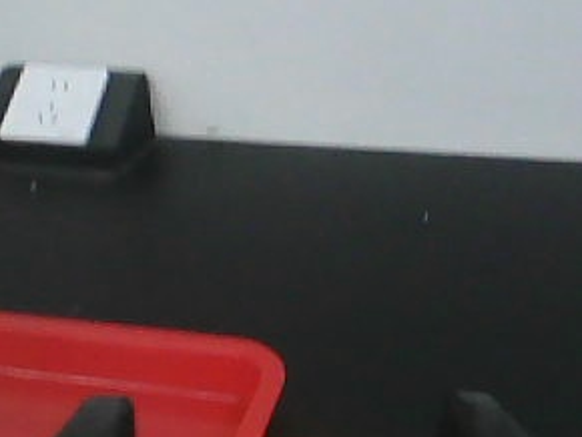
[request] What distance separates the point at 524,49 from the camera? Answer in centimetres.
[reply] About 84.7 cm from the camera.
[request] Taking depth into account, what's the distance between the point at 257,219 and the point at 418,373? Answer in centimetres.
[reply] It's about 23.6 cm.
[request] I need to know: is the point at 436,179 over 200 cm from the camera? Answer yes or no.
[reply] No.
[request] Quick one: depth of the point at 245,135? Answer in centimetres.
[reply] 95.4 cm or so.
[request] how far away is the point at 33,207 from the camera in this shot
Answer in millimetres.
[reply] Approximately 848 mm.
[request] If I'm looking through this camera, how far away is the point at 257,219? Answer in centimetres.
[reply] 81.0 cm.
